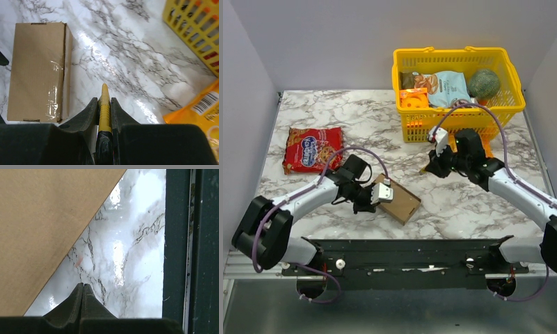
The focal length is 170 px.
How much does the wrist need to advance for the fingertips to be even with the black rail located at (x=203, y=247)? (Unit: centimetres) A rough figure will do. Approximately 5 centimetres.
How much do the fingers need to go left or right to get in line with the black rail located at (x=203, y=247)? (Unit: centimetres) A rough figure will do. I'd say 13 centimetres to the right.
